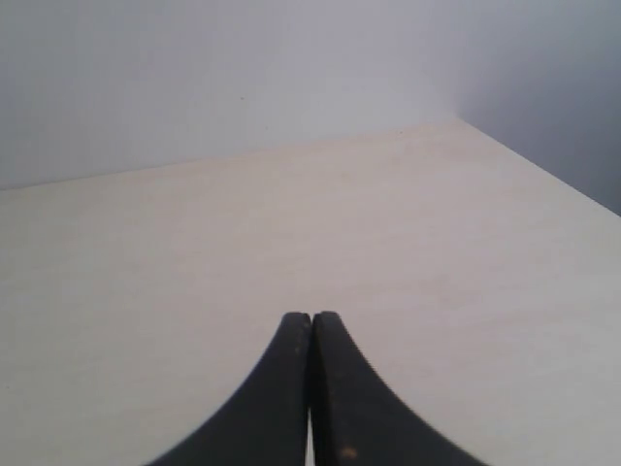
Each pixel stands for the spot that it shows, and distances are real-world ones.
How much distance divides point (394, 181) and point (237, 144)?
0.227 metres

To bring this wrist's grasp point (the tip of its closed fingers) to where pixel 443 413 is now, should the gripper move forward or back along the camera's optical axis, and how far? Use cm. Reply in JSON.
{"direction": "forward", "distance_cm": 18.7}

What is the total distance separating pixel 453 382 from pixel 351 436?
287mm

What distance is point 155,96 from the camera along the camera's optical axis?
604 mm

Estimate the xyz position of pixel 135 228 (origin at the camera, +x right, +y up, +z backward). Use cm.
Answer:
(-19.1, -1.5, -52.9)

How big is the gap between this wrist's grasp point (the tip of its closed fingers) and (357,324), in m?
0.267

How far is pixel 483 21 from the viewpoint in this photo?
2.093 ft

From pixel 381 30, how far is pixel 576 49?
0.299 metres

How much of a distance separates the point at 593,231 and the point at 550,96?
0.341 metres

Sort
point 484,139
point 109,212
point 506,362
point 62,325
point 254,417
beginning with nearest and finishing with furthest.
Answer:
point 254,417
point 506,362
point 62,325
point 109,212
point 484,139

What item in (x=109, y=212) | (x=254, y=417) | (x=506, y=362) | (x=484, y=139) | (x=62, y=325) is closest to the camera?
(x=254, y=417)

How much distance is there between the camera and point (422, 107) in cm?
69.1

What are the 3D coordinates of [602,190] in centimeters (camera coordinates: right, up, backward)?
(52.4, 4.4, -86.5)

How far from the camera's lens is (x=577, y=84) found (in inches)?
28.55

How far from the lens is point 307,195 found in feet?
1.845

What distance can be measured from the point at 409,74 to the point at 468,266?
1.087 feet

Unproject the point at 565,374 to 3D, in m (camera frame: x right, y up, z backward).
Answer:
(0.173, -0.107, -0.326)

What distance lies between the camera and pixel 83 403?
0.336 meters

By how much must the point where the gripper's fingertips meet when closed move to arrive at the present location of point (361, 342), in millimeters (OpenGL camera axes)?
(40, -64, -242)

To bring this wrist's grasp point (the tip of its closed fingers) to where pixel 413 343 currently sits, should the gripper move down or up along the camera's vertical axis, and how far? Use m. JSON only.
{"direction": "down", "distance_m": 0.064}

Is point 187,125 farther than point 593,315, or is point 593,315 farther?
point 187,125

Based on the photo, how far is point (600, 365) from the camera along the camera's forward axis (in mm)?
330

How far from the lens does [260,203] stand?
55.6cm

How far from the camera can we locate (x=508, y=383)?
1.059ft

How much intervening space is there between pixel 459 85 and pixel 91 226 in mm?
518

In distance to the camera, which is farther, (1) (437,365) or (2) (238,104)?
(2) (238,104)

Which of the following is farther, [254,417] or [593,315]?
[593,315]
